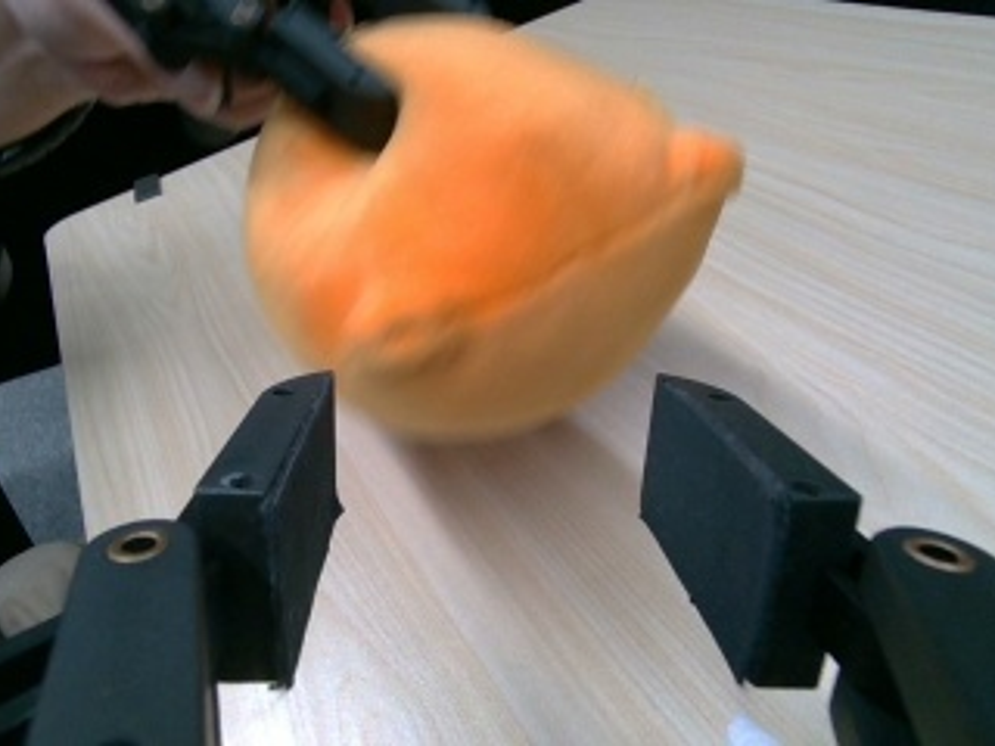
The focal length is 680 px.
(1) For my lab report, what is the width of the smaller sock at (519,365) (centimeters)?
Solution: not in this picture
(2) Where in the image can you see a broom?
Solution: no broom visible
